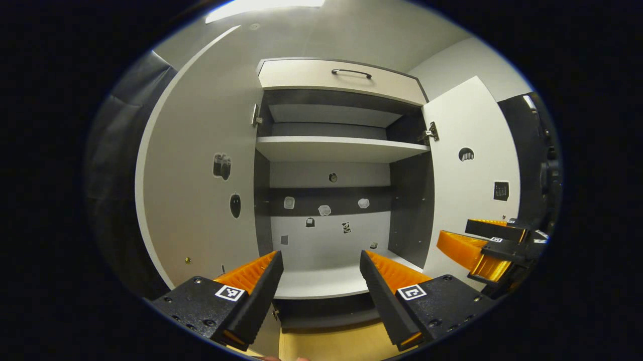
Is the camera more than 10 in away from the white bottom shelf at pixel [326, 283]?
yep
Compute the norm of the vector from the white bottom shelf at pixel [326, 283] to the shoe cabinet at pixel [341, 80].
around 27.0 in
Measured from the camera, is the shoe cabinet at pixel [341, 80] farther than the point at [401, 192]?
nope
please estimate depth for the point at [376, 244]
around 25.5 in
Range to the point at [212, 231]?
around 5.8 in
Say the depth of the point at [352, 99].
around 15.4 in
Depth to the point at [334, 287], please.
around 15.6 in
